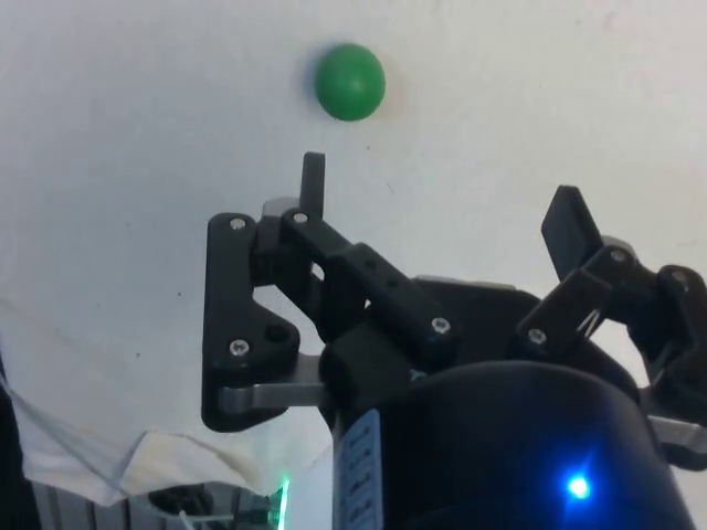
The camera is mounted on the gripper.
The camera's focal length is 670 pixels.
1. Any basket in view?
No
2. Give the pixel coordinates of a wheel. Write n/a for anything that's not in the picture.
n/a
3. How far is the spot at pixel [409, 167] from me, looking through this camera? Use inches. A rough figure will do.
The range from the camera to the spot at pixel [409, 167] is 18 inches.
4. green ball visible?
Yes
